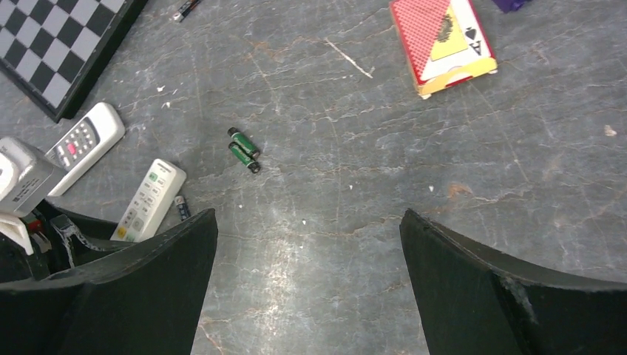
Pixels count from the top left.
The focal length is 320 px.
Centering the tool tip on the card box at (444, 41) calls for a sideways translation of 11.8 cm right.
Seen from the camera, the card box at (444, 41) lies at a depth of 28.1 cm.
